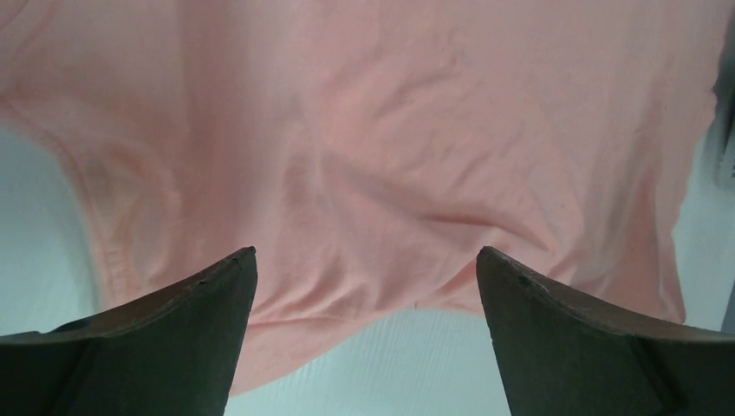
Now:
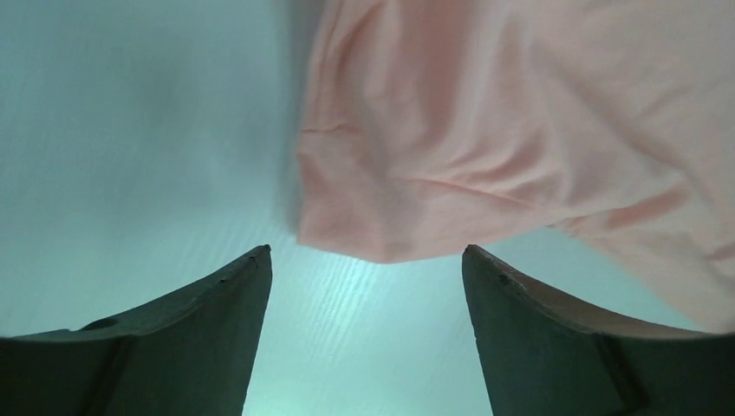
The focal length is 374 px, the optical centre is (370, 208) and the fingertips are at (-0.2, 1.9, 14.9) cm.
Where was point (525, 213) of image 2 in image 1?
[342, 326]
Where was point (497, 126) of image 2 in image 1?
[295, 261]
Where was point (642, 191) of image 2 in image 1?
[452, 269]
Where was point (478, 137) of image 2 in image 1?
[280, 276]
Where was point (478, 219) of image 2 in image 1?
[301, 342]
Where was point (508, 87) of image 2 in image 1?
[300, 225]
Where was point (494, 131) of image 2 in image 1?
[294, 266]
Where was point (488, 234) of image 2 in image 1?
[314, 350]
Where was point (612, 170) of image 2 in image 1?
[419, 261]
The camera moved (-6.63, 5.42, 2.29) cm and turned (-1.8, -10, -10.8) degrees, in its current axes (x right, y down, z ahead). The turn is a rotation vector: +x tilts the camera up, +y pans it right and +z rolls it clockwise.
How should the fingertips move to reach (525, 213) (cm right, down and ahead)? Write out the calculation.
In image 1: (342, 326)
Lens distortion: small
Without the rotation = (342, 326) rotated by (1.8, 10, 10.8) degrees = (387, 312)
Shift in x = 387 − 525 = -138 px
Pixels from centre = 387 − 370 = 17 px
Depth = (focal length × move right − pixels from centre × move ahead) / shift = (374 × (-6.63) − 17 × 2.29) / (-138) = (-2479.62 − 38.93) / (-138) = -2518.55 / (-138) = 18.3 cm
Right of the camera = (x − centre x) × depth / focal length = (525 − 370) × 18.3 / 374 = 7.6 cm
Down from the camera = (y − centre y) × depth / focal length = (213 − 208) × 18.3 / 374 = 0.2 cm
Offset = (right, down, depth) − fingertips = (7.6, 0.2, 18.3) − (-0.2, 1.9, 14.9) = (7.8, -1.7, 3.4) cm
Would the fingertips close on that exact spot? no
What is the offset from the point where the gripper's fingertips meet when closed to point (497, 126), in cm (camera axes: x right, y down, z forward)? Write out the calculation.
In image 1: (295, 261)
Lens distortion: small
Without the rotation = (295, 261) rotated by (1.8, 10, 10.8) degrees = (354, 240)
Shift in x = 354 − 497 = -143 px
Pixels from centre = 354 − 370 = -16 px
Depth = (focal length × move right − pixels from centre × move ahead) / shift = (374 × (-6.63) − (-16) × 2.29) / (-143) = (-2479.62 − (-36.64)) / (-143) = -2442.98 / (-143) = 17.1 cm
Right of the camera = (x − centre x) × depth / focal length = (497 − 370) × 17.1 / 374 = 5.8 cm
Down from the camera = (y − centre y) × depth / focal length = (126 − 208) × 17.1 / 374 = -3.7 cm
Offset = (right, down, depth) − fingertips = (5.8, -3.7, 17.1) − (-0.2, 1.9, 14.9) = (6.0, -5.6, 2.2) cm
Would the fingertips close on that exact spot? no
